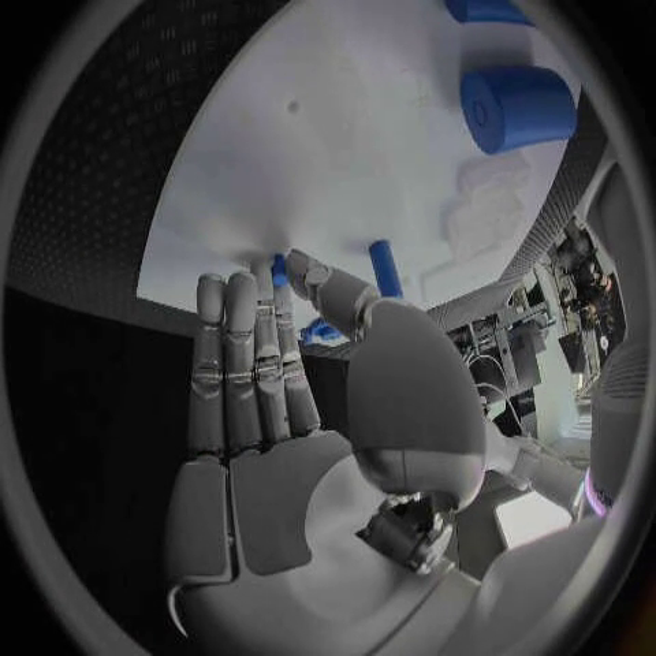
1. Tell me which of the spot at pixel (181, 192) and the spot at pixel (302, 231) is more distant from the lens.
The spot at pixel (302, 231)
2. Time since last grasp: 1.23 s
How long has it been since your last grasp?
It has been 1.23 s since my last grasp.
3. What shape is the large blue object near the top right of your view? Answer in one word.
Cylinder
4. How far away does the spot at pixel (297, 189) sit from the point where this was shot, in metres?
0.089 metres
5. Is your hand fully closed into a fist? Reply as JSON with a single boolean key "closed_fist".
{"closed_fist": false}
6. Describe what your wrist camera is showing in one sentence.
My robotic hand is reaching over a white tabletop that has several blue objects on it, with dark surroundings and some equipment in the background.
